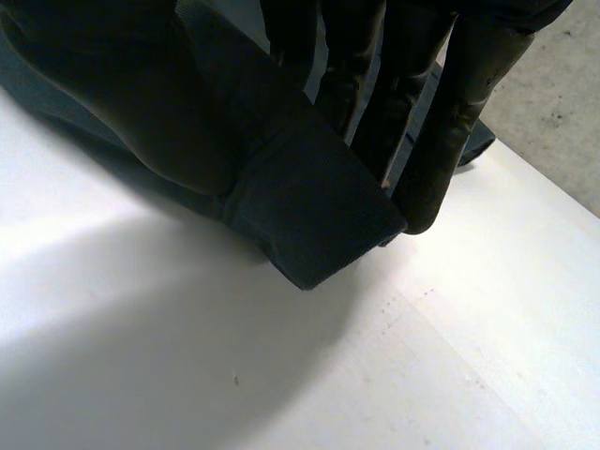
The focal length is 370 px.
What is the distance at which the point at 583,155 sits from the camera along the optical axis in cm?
55.5

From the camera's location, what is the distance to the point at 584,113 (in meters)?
0.543

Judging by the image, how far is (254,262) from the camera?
0.517 ft

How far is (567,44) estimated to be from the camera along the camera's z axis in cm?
53.8

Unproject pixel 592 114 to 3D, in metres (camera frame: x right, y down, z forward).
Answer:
(0.435, -0.158, 0.539)

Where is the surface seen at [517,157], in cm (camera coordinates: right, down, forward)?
(35.8, -10.4, 59.4)

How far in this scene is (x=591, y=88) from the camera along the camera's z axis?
0.533 meters

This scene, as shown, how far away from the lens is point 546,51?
555 mm

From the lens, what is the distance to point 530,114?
586 millimetres

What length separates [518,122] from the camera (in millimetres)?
597

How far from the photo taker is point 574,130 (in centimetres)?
55.6
